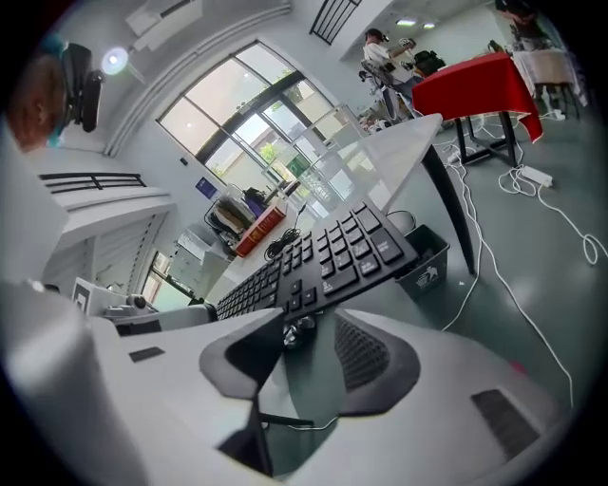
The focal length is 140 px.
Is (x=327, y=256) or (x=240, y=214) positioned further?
(x=240, y=214)

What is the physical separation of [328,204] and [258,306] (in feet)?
0.751

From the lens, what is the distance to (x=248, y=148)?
2.881 meters

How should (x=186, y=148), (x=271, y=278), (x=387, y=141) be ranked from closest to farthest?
(x=271, y=278), (x=387, y=141), (x=186, y=148)

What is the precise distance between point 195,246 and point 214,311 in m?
3.510

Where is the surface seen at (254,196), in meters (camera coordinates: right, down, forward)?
(-1.107, -0.958, 2.837)

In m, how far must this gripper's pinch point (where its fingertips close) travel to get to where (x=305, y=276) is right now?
0.053

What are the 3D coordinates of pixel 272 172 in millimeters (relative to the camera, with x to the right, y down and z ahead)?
(-829, -1653, 3179)

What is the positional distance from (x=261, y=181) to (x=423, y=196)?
3.221 meters

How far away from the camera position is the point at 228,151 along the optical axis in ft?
9.105

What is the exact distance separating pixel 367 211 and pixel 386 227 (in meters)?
0.035

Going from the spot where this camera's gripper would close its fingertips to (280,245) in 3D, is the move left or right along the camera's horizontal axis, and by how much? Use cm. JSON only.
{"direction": "left", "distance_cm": 4.8}

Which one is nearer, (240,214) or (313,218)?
(313,218)

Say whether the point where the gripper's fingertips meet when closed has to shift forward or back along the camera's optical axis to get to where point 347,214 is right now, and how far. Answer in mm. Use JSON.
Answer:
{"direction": "forward", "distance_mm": 62}

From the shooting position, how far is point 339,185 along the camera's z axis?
32.2 cm

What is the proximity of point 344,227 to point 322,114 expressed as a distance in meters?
4.292

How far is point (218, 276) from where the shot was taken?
9.044 ft

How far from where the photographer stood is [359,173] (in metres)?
0.285

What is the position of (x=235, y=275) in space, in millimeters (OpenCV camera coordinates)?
(-271, 129, 503)

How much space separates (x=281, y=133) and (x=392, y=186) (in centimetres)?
384.1

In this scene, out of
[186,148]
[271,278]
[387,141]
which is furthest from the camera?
[186,148]

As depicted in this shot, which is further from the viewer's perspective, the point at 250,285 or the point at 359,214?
the point at 250,285

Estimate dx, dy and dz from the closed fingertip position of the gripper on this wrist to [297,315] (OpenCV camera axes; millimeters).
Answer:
(-2, 18, 23)

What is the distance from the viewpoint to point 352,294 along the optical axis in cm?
10.4

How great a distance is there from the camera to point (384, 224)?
0.393ft

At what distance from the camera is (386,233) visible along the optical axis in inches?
4.36

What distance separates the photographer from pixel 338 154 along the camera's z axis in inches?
23.16
